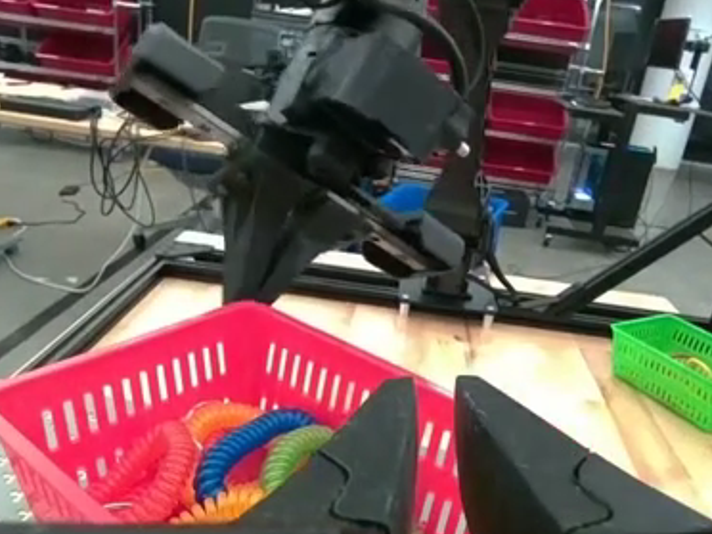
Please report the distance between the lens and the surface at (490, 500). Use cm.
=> 8.2 cm
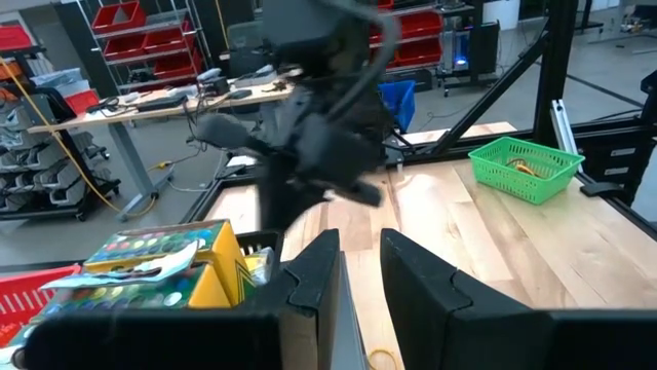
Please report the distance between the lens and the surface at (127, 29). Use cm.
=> 394.3 cm
